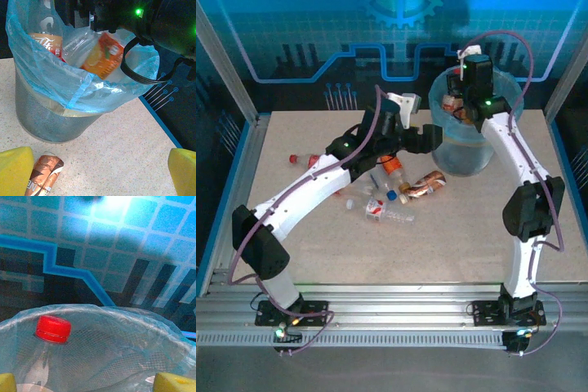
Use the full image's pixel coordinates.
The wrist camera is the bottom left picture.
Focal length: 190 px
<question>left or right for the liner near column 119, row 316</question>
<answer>right</answer>
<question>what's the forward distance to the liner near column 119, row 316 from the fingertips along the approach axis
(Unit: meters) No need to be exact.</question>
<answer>0.11 m</answer>
